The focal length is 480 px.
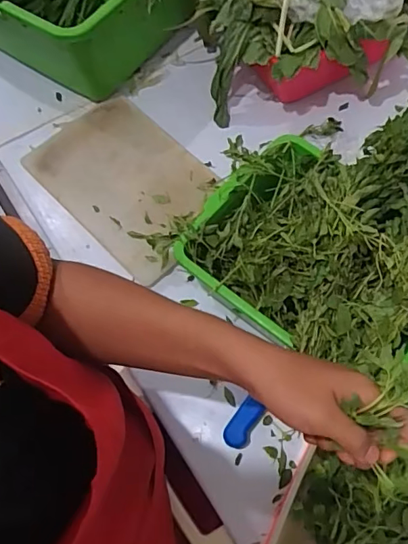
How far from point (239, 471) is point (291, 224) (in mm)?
302

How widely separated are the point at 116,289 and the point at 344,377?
221mm

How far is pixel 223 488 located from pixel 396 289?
0.31 meters

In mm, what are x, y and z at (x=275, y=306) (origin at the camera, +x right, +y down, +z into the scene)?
(85, 42, 551)

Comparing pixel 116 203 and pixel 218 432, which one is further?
pixel 116 203

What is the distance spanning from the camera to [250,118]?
78.8 centimetres

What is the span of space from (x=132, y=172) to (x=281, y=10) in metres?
0.32

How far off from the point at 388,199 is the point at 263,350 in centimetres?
26.5

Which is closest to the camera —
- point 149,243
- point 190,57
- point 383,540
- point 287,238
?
point 383,540

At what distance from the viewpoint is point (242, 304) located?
1.758ft

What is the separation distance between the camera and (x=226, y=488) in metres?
0.56

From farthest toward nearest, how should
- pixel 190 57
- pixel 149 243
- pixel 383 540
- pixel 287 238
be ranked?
pixel 190 57, pixel 149 243, pixel 287 238, pixel 383 540

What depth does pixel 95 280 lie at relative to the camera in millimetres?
462

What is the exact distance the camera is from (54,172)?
0.76 meters

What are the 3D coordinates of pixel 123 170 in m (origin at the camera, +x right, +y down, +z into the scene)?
(-0.118, -0.151, 0.759)

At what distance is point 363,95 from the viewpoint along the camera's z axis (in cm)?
76.7

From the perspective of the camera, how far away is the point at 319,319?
0.47m

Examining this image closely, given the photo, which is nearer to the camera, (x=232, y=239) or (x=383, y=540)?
(x=383, y=540)

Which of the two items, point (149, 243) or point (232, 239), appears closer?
point (232, 239)

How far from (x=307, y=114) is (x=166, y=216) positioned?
0.951ft

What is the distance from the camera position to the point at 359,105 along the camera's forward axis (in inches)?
30.34

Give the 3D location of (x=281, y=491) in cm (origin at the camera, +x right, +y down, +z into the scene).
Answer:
(9.1, 25.9, 54.0)

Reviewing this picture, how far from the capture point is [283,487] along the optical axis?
542 millimetres
